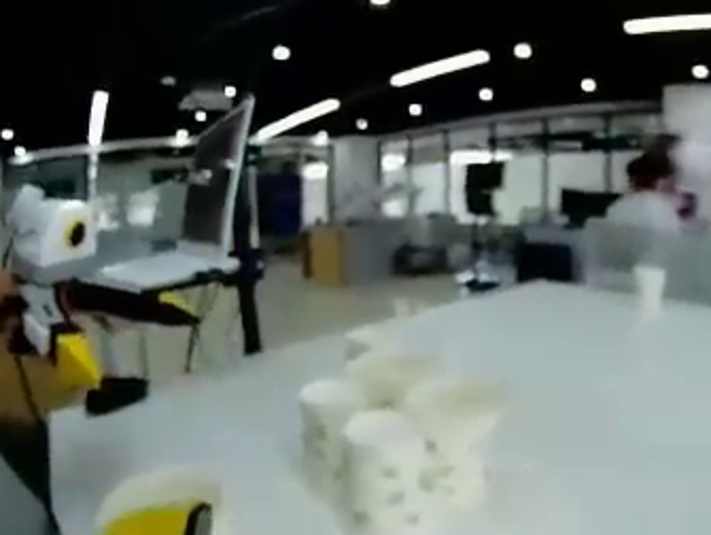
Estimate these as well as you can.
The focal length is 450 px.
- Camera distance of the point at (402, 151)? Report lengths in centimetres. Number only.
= 583.6
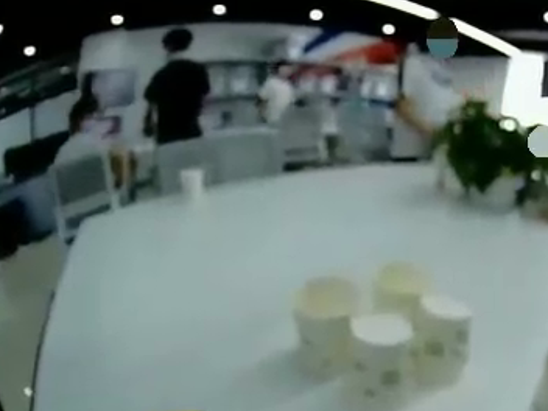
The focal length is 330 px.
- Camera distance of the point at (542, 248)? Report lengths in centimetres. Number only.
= 52.3
